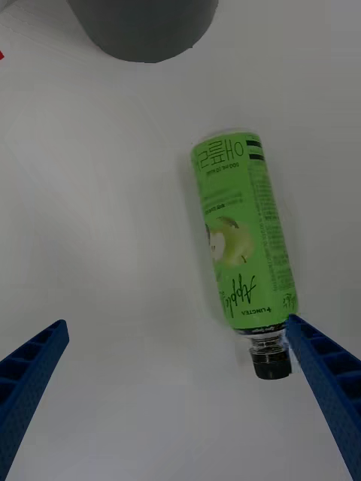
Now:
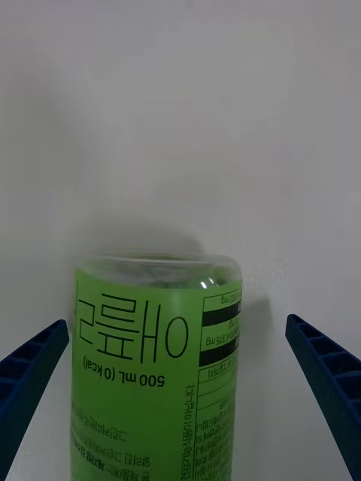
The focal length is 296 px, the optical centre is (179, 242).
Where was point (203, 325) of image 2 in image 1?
[247, 144]
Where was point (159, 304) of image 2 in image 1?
[229, 139]
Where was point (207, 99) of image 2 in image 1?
[225, 85]
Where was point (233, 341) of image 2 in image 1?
[261, 156]
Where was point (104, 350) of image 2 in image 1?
[214, 163]
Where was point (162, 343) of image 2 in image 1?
[234, 151]
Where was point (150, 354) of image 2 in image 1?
[230, 156]
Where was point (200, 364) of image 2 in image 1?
[250, 158]
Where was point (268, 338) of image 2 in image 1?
[287, 183]
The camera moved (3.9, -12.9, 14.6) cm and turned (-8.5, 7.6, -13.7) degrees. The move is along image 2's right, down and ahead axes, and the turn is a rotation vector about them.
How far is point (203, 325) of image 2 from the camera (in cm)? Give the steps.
Match in image 1: (247, 144)
Lens distortion: small
With the camera's turn undone = (247, 144) rotated by (8.5, -7.6, 13.7) degrees = (237, 112)
Shift in y = 112 - 325 = -213 px
Pixels from centre = 112 - 242 = -130 px
Depth = (focal length * move down - pixels from centre * move ahead) / shift = (296 * (-12.9) - (-130) * 14.6) / (-213) = (-3818.4 - (-1898)) / (-213) = -1920.4 / (-213) = 9.0 cm
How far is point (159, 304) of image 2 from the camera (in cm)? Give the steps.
Match in image 1: (229, 139)
Lens distortion: small
With the camera's turn undone = (229, 139) rotated by (8.5, -7.6, 13.7) degrees = (221, 101)
Shift in y = 101 - 304 = -203 px
Pixels from centre = 101 - 242 = -141 px
Depth = (focal length * move down - pixels from centre * move ahead) / shift = (296 * (-12.9) - (-141) * 14.6) / (-203) = (-3818.4 - (-2058.6)) / (-203) = -1759.8 / (-203) = 8.7 cm
